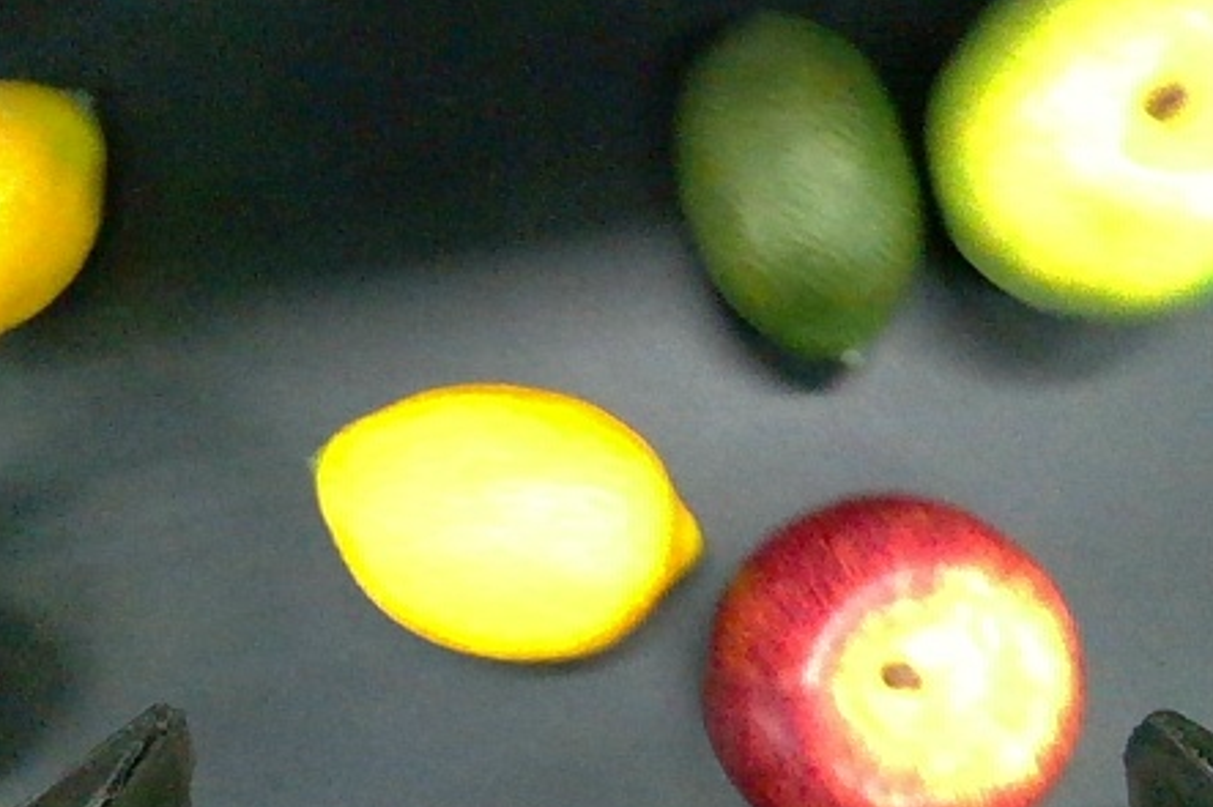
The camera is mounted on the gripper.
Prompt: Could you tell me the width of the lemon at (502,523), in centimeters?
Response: ~7.7cm

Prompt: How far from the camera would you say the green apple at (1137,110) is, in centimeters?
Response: ~22.2cm

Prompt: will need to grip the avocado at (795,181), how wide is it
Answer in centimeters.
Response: ~5.2cm

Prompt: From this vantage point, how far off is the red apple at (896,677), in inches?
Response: ~8.6in

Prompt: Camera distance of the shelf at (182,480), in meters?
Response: ~0.309m

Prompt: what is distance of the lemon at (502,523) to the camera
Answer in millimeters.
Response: ~249mm

